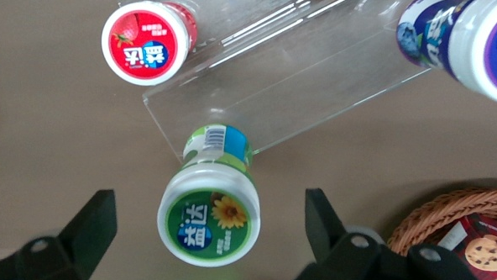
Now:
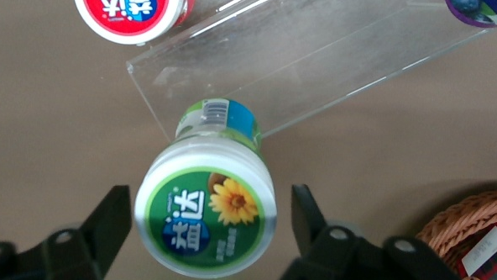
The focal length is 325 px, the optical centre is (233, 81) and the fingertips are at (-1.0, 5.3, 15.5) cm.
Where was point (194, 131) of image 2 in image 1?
[199, 157]
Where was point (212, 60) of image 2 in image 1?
[212, 93]
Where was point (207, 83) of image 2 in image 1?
[208, 110]
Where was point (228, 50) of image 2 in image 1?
[225, 85]
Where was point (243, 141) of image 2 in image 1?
[236, 165]
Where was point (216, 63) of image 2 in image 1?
[215, 95]
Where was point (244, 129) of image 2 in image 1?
[238, 153]
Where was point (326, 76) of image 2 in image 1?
[306, 103]
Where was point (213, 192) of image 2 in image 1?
[213, 205]
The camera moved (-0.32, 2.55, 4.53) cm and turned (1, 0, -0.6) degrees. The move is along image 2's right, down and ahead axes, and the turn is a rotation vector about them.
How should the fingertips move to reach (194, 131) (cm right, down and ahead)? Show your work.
Same point in image 1: (199, 157)
Lens distortion: small
Without the rotation = (199, 157) rotated by (-1, 0, 0.6) degrees = (198, 163)
Parallax in y = 163 - 131 = 32 px
Pixels from centre = 163 - 81 = 82 px
Depth = (focal length * move down - pixels from centre * move ahead) / parallax = (325 * 2.55 - 82 * 4.53) / 32 = (828.75 - 371.46) / 32 = 457.29 / 32 = 14.3 cm
Right of the camera = (x - centre x) * depth / focal length = (194 - 233) * 14.3 / 325 = -1.7 cm
Down from the camera = (y - centre y) * depth / focal length = (131 - 81) * 14.3 / 325 = 2.2 cm
Offset = (right, down, depth) - fingertips = (-1.7, 2.2, 14.3) - (-1.0, 5.3, 15.5) = (-0.7, -3.1, -1.2) cm
Would the fingertips close on that exact spot? no
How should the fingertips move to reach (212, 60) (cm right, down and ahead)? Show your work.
Same point in image 1: (212, 93)
Lens distortion: small
Without the rotation = (212, 93) rotated by (-1, 0, 0.6) degrees = (212, 98)
Parallax in y = 98 - 60 = 38 px
Pixels from centre = 98 - 81 = 17 px
Depth = (focal length * move down - pixels from centre * move ahead) / parallax = (325 * 2.55 - 17 * 4.53) / 38 = (828.75 - 77.01) / 38 = 751.74 / 38 = 19.8 cm
Right of the camera = (x - centre x) * depth / focal length = (212 - 233) * 19.8 / 325 = -1.3 cm
Down from the camera = (y - centre y) * depth / focal length = (60 - 81) * 19.8 / 325 = -1.3 cm
Offset = (right, down, depth) - fingertips = (-1.3, -1.3, 19.8) - (-1.0, 5.3, 15.5) = (-0.3, -6.6, 4.3) cm
Would the fingertips close on that exact spot? no
